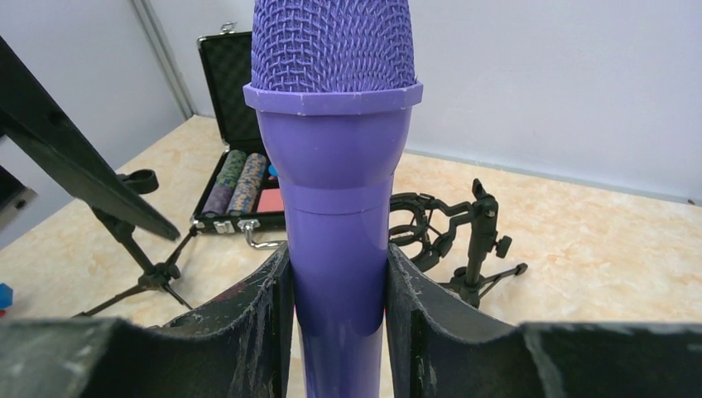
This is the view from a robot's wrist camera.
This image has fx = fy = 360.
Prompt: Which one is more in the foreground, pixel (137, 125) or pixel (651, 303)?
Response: Pixel (651, 303).

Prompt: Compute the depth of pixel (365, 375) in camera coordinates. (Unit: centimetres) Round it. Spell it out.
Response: Thirteen centimetres.

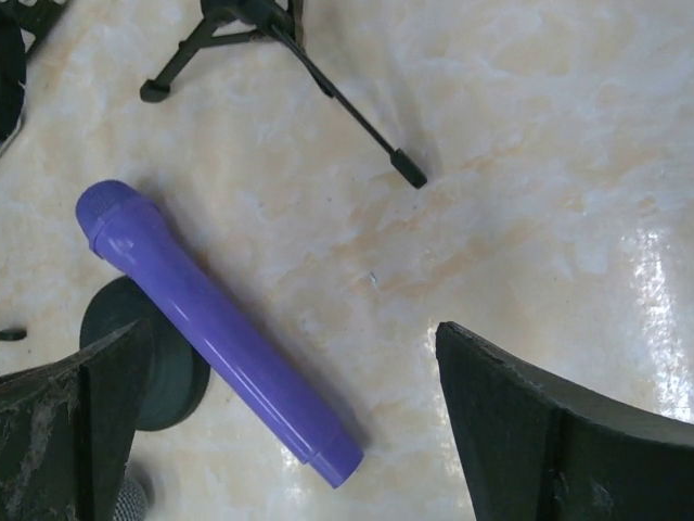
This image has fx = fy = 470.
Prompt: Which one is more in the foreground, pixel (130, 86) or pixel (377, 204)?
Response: Pixel (377, 204).

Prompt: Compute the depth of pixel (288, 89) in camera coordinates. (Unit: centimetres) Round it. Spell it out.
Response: Twenty-eight centimetres.

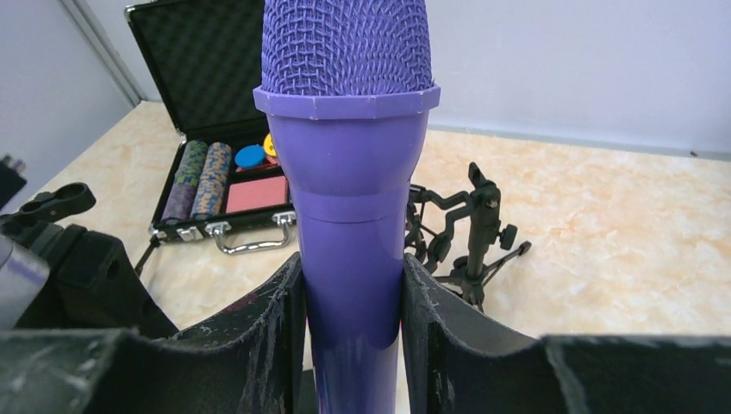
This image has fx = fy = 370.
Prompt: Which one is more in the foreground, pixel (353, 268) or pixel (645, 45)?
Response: Pixel (353, 268).

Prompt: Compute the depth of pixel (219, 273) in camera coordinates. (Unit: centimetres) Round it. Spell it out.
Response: Fifty centimetres.

